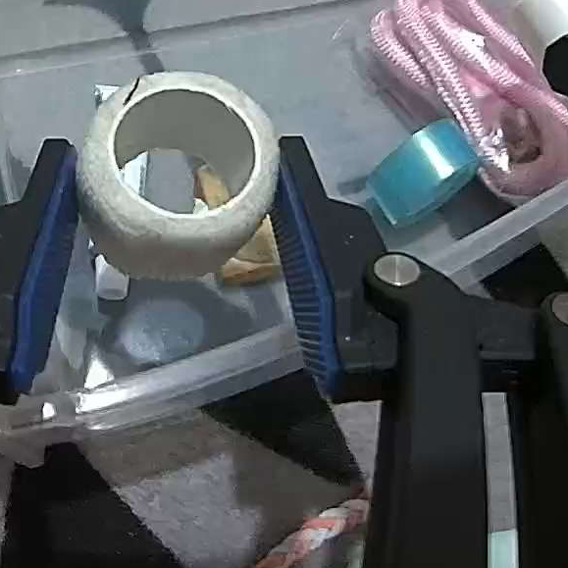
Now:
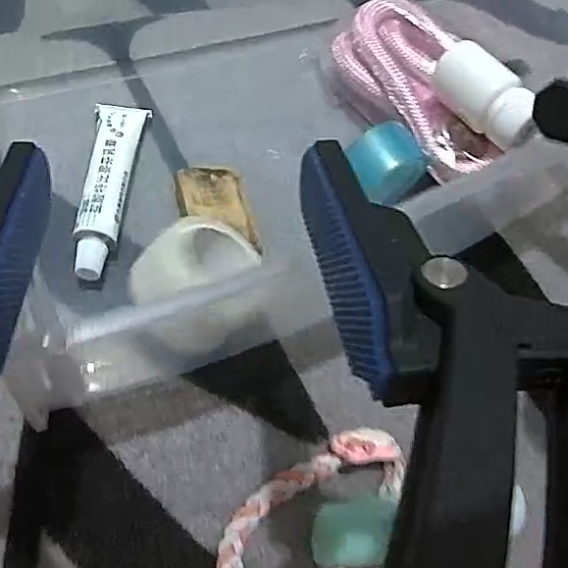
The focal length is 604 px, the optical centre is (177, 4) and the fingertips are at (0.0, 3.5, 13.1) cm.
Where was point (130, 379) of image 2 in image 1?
[141, 410]
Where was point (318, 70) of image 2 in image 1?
[353, 50]
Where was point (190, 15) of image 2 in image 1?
out of view
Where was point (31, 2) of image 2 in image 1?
out of view
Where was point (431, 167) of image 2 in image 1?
[483, 171]
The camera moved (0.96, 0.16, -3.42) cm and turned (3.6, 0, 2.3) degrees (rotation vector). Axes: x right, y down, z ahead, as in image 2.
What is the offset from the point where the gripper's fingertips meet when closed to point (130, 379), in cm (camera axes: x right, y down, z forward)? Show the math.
In image 1: (141, 410)
Lens distortion: too large to triangulate
Estimated depth: about 15.4 cm
Right of the camera: about -1.4 cm
Down from the camera: about 11.1 cm
From the fingertips = (right, down, depth) - fingertips = (-1.4, 11.1, 15.4) - (0.0, 3.5, 13.1) = (-1.4, 7.6, 2.3) cm
Would closing now pinch that exact spot? no
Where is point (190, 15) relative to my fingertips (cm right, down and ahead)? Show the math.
In image 1: out of view, so can't triangulate
Estimated depth: about 29.9 cm
Right of the camera = (x - centre x) * depth / focal length = (190 - 177) * 29.9 / 604 = 0.6 cm
Down from the camera = (y - centre y) * depth / focal length = (15 - 4) * 29.9 / 604 = 0.5 cm
From the fingertips = (right, down, depth) - fingertips = (0.6, 0.5, 29.9) - (0.0, 3.5, 13.1) = (0.6, -3.0, 16.8) cm
Would closing now pinch that exact spot? no
